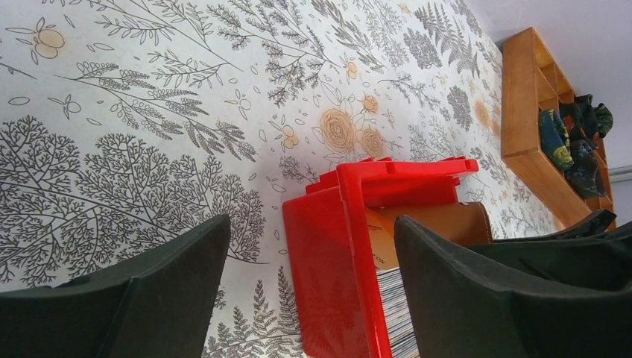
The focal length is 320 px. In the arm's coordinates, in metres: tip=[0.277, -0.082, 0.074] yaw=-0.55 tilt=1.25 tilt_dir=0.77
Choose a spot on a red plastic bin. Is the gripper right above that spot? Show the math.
Red plastic bin: pixel (338, 302)
Spot straight below the gripper: (248, 237)
Error right in the image ≈ 0.034 m
Error up in the image ≈ -0.037 m
Image right, in the arm's axes = (cos(yaw), sin(yaw)) = (cos(-0.55), sin(-0.55)) = (0.853, -0.523)
Image up, in the arm's axes = (-sin(yaw), cos(yaw)) = (0.523, 0.853)
Move = error right × image right + error up × image up = 0.034 × (0.853, -0.523) + (-0.037) × (0.523, 0.853) = (0.010, -0.049) m
Target = tip + move = (0.277, -0.082) + (0.010, -0.049) = (0.287, -0.131) m
Distance to move = √(0.010² + (-0.049)²) = 0.050 m
Lined up (within 0.02 m)? 0.050 ≥ 0.02, so no
